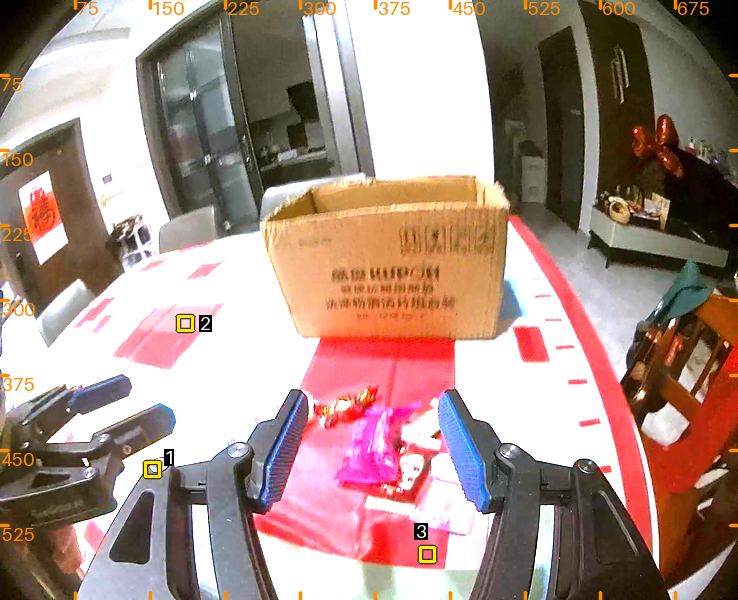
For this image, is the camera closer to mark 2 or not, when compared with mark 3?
No.
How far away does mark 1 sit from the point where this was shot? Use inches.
Approx. 2.3 inches.
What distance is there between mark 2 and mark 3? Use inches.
Approx. 19.4 inches.
